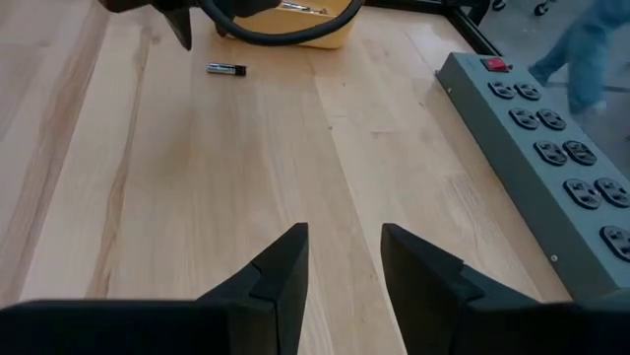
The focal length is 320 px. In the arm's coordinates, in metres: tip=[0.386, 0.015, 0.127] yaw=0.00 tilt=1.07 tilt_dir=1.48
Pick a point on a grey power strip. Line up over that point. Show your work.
Grey power strip: pixel (551, 163)
Where the gripper would land: (302, 337)
Offset right in the image ≈ 0.238 m
Offset up in the image ≈ 0.158 m
Image right, in the arm's axes = (cos(yaw), sin(yaw)) = (cos(0.00), sin(0.00)) = (1.000, 0.000)
Image up, in the arm's axes = (-sin(yaw), cos(yaw)) = (0.000, 1.000)
Move = offset right × image right + offset up × image up = 0.238 × (1.000, 0.000) + 0.158 × (0.000, 1.000) = (0.238, 0.158) m
Goal = tip + move = (0.386, 0.015) + (0.238, 0.158) = (0.624, 0.173) m
Length of the move = √(0.238² + 0.158²) = 0.286 m
Already lined up (within 0.02 m)? 0.286 ≥ 0.02, so no
